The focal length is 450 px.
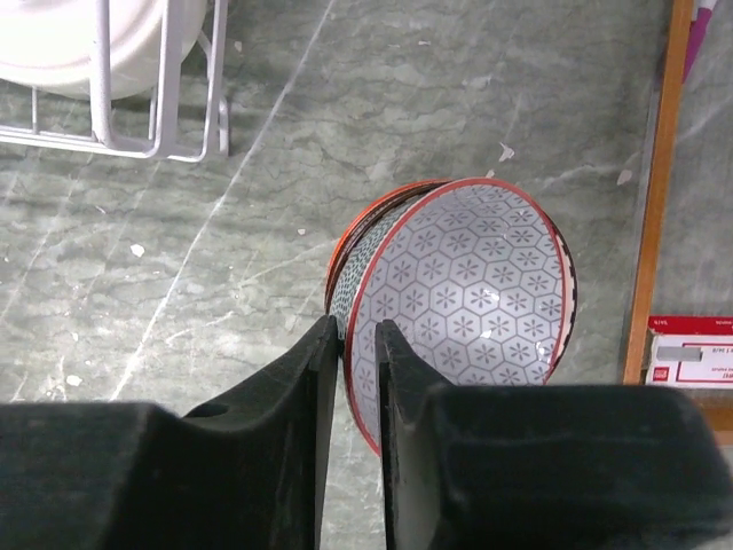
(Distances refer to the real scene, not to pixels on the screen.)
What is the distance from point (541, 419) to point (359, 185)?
0.798ft

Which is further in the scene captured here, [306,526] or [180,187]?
[180,187]

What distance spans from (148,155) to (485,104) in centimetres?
18.9

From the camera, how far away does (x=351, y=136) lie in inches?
10.30

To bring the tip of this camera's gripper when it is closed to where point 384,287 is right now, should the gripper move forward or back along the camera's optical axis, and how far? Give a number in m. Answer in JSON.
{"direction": "forward", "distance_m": 0.050}

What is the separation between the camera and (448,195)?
19.3cm

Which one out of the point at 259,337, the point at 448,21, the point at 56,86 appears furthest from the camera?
the point at 259,337

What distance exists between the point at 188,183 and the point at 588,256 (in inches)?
9.82

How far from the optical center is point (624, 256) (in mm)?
288

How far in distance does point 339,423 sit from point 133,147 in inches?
8.51

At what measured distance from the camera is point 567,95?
26.5 centimetres

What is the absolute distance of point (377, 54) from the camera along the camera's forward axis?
0.831 ft

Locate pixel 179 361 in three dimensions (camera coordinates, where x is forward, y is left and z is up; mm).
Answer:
(282, 123, -56)

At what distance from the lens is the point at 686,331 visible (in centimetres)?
27.7

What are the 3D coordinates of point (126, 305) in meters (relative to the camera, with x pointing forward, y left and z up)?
(0.272, 0.151, -0.020)

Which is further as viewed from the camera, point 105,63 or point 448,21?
point 448,21

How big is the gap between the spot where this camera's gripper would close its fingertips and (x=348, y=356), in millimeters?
19

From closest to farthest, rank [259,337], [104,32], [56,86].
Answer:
1. [104,32]
2. [56,86]
3. [259,337]

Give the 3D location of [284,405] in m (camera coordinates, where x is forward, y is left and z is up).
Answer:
(0.077, 0.015, -0.023)

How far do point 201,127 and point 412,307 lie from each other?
0.160 metres

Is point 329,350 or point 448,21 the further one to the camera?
point 448,21

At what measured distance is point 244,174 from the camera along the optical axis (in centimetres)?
26.2

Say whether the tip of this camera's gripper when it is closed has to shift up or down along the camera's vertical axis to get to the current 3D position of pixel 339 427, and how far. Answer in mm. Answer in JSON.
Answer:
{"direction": "down", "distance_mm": 87}

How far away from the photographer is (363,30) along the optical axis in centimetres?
25.0

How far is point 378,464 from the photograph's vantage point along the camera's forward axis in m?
0.306

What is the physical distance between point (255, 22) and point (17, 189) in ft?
0.544

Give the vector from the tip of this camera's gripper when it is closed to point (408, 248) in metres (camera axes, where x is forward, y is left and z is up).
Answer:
(0.052, -0.018, 0.027)
